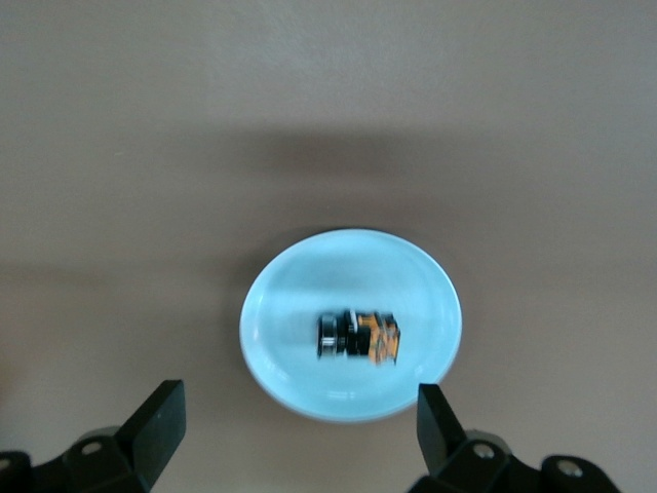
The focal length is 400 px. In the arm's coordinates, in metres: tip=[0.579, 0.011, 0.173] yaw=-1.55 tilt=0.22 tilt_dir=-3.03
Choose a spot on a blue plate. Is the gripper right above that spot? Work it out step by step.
Blue plate: pixel (339, 271)
Going straight down, the gripper lands at: (311, 254)
Offset right in the image ~ 0.023 m
Offset up in the image ~ -0.017 m
Image right, in the arm's axes = (cos(yaw), sin(yaw)) = (cos(-1.55), sin(-1.55)) = (0.021, -1.000)
Image up, in the arm's axes = (-sin(yaw), cos(yaw)) = (1.000, 0.021)
Move = offset right * image right + offset up * image up = 0.023 * (0.021, -1.000) + (-0.017) * (1.000, 0.021) = (-0.017, -0.023) m
Goal = tip + move = (0.579, 0.011) + (-0.017, -0.023) = (0.562, -0.012) m
Length of the move = sqrt((-0.017)**2 + (-0.023)**2) = 0.029 m
Lined up (within 0.02 m)? 0.029 >= 0.02, so no
